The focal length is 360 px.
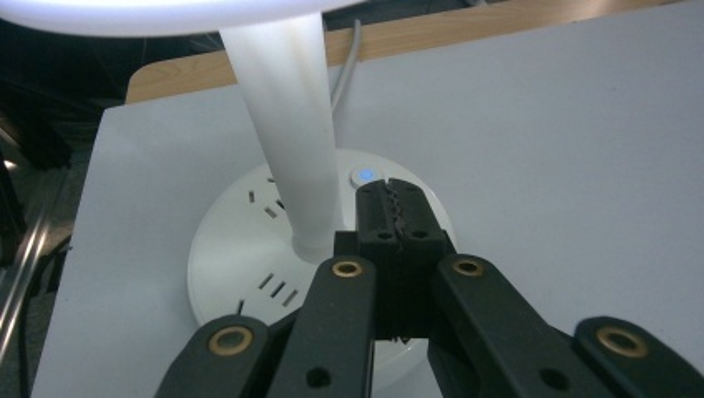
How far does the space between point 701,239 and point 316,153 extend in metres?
0.202

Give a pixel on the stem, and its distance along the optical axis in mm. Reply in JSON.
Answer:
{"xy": [289, 125], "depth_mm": 93}

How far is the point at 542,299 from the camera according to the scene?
6.48 inches

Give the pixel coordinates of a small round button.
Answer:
[362,176]

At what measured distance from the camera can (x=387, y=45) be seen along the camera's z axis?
33.7cm

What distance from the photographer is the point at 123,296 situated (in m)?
0.175

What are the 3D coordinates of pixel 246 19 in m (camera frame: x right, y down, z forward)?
(-0.019, -0.032, 0.064)

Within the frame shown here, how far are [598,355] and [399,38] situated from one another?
1.116ft

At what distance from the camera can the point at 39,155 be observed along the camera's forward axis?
1.144 metres

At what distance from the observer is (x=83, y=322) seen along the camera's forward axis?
6.61 inches

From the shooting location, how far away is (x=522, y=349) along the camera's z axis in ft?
0.169

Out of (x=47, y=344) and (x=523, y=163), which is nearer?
(x=47, y=344)

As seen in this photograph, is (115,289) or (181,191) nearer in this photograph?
(115,289)

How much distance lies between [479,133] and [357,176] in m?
0.106

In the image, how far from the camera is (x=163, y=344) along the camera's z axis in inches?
6.30

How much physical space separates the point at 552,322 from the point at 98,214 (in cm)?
24.4

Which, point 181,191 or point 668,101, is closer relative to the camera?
point 181,191

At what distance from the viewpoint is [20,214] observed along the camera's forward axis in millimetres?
1099

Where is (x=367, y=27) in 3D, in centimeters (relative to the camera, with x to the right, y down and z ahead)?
(1.6, -17.5, 36.5)
